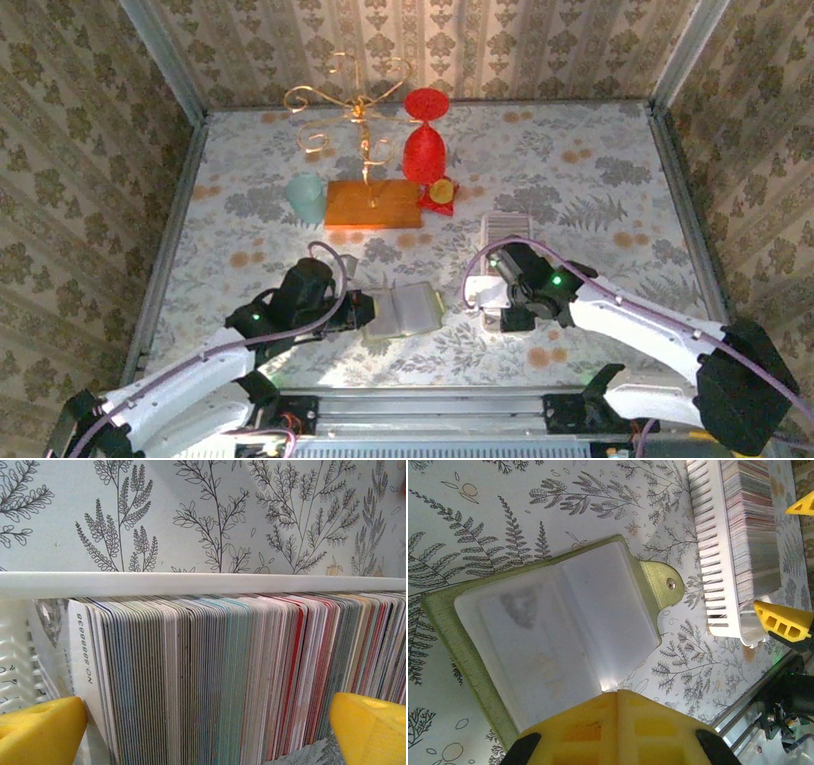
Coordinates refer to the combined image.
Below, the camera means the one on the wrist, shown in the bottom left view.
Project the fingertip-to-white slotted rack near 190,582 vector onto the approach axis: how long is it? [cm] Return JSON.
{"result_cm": 2.8}

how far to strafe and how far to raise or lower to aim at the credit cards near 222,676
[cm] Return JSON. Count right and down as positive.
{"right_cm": 0.6, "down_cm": -0.9}

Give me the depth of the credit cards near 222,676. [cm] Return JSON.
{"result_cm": 9.6}

